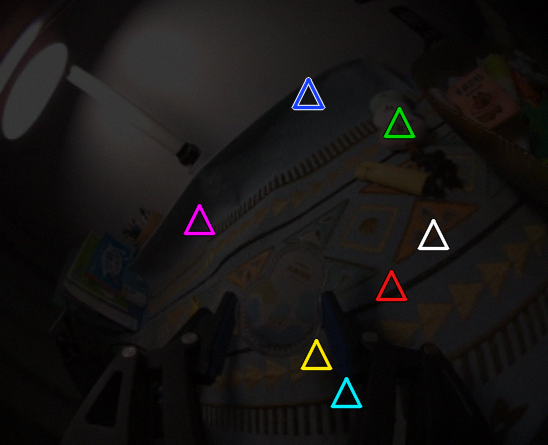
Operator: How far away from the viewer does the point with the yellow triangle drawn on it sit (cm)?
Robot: 14.6 centimetres
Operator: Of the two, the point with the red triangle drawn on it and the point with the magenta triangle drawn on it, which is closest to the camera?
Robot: the point with the red triangle drawn on it
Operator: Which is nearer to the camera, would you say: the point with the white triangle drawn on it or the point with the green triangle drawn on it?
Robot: the point with the white triangle drawn on it
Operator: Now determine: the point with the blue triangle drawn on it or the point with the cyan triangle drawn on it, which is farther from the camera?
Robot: the point with the blue triangle drawn on it
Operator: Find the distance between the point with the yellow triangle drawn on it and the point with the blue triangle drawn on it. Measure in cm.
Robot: 31.1 centimetres
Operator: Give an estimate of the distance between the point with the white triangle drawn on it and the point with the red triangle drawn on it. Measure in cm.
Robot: 5.0 centimetres
